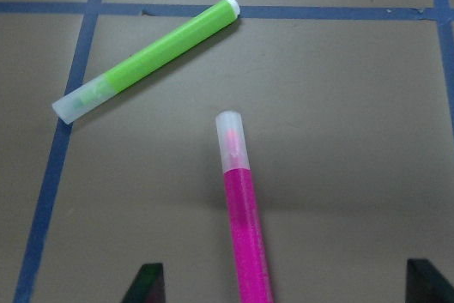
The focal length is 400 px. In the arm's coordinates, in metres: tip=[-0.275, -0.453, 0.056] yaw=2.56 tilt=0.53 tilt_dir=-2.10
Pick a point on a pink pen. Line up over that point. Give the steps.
Pink pen: pixel (254, 284)
Going straight down, the gripper lands at: (280, 279)
Error right in the image ≈ -0.014 m
Error up in the image ≈ -0.003 m
Image right, in the arm's axes = (cos(yaw), sin(yaw)) = (cos(2.56), sin(2.56)) = (-0.836, 0.549)
Image up, in the arm's axes = (-sin(yaw), cos(yaw)) = (-0.549, -0.836)
Move = error right × image right + error up × image up = -0.014 × (-0.836, 0.549) + (-0.003) × (-0.549, -0.836) = (0.013, -0.005) m
Target = tip + move = (-0.275, -0.453) + (0.013, -0.005) = (-0.262, -0.458) m
Distance to move = √(0.013² + (-0.005)²) = 0.014 m
Lined up already (within 0.02 m)? 0.014 < 0.02, so yes
